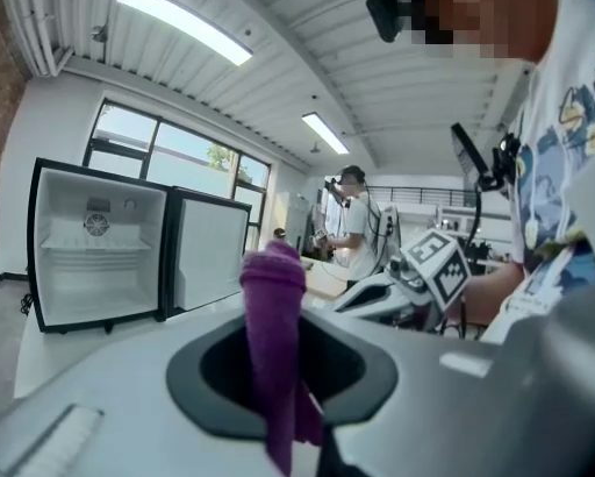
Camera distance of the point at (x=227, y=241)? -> ~2.1ft
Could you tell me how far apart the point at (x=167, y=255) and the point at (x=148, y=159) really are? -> ~7.9ft
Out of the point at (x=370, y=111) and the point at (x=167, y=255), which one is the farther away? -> The point at (x=370, y=111)
